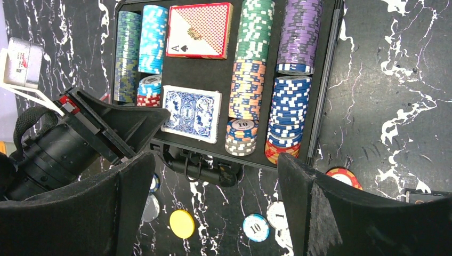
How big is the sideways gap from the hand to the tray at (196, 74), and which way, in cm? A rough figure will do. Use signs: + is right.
-3

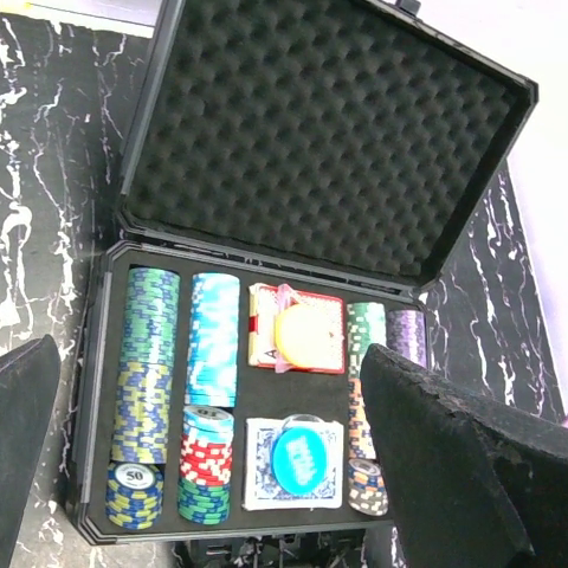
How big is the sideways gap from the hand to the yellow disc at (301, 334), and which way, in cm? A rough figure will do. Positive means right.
7

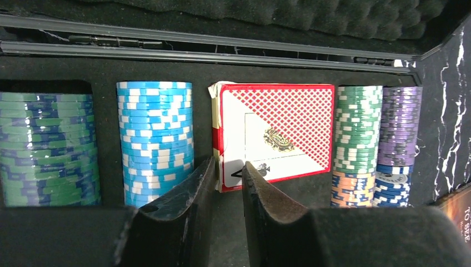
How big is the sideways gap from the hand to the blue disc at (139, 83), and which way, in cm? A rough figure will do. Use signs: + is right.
-4

